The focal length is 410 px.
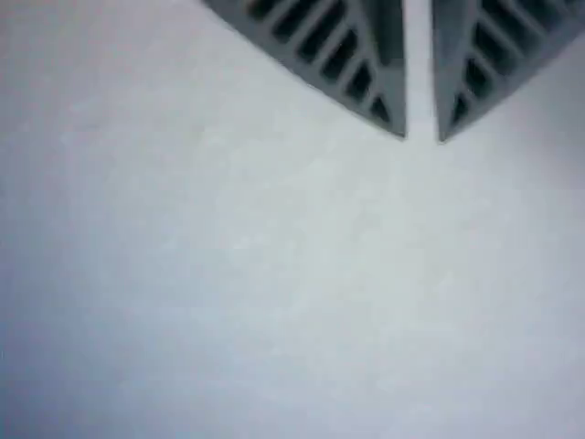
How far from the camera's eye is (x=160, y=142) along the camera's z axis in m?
0.194

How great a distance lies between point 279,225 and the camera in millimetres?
186

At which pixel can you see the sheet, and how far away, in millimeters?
[229,293], 170 millimeters

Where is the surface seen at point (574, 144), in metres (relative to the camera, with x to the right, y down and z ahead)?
(0.154, -0.037, 0.220)

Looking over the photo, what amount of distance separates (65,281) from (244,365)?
77mm

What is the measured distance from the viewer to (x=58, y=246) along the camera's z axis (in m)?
0.167

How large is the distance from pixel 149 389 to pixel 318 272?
0.262ft

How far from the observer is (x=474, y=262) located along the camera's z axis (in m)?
0.195

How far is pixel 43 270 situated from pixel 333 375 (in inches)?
4.73

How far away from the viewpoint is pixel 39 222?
169 mm

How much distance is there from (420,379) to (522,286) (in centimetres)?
6.9

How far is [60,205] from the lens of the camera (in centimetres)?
17.4

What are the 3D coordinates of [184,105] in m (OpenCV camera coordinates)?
(-0.048, -0.053, 0.204)

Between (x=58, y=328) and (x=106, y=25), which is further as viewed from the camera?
(x=106, y=25)

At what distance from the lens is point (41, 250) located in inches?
6.50

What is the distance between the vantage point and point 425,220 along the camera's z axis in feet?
0.656
